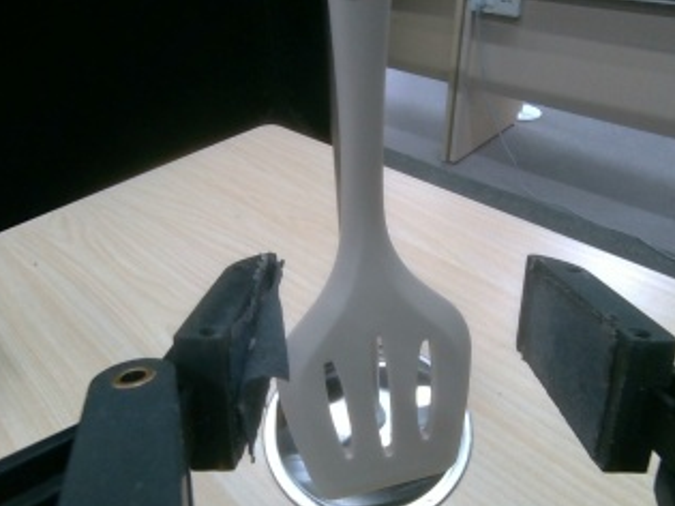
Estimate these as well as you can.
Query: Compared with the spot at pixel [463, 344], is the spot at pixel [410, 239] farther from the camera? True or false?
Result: True.
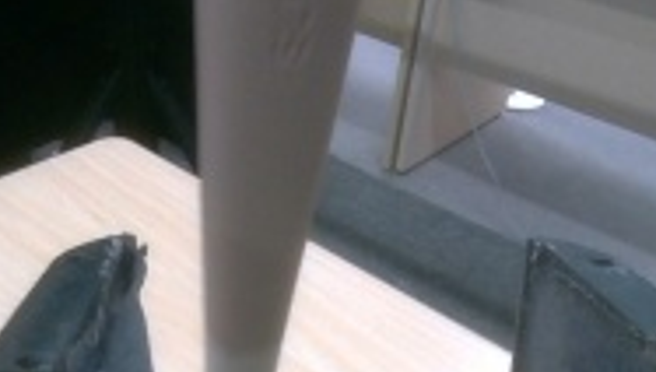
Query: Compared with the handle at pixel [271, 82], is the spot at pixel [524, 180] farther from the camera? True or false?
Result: True.
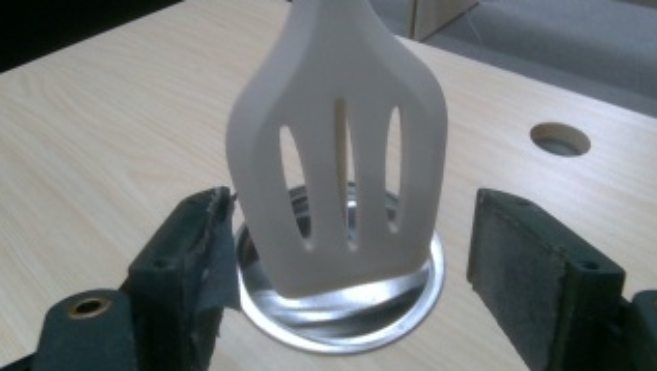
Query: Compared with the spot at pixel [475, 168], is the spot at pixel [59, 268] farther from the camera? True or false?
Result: False.
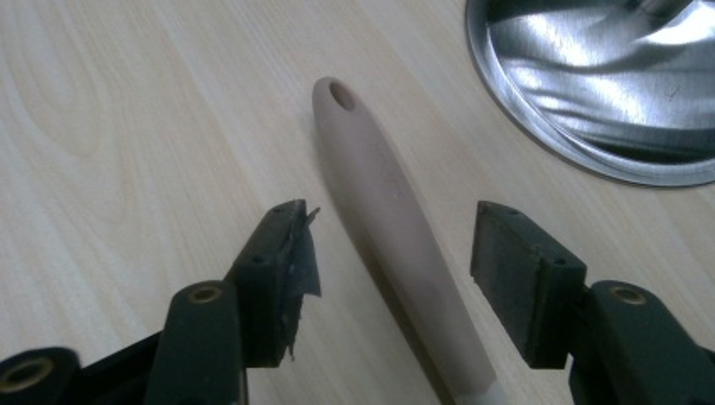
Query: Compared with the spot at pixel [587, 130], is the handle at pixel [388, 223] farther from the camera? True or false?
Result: False.
